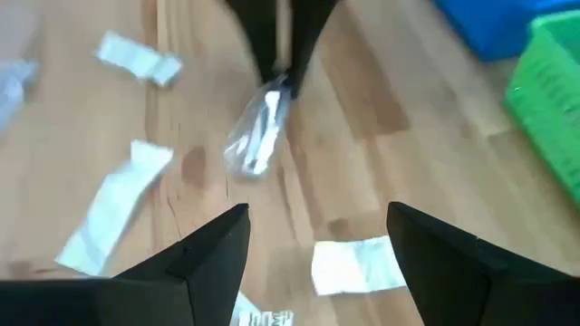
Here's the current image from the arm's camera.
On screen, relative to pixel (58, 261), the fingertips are higher.
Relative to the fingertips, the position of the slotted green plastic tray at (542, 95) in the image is higher.
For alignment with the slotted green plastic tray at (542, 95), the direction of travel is right.
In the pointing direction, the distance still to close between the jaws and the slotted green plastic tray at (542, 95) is 9 centimetres.
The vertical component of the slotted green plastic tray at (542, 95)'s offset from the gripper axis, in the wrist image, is 3 centimetres up.
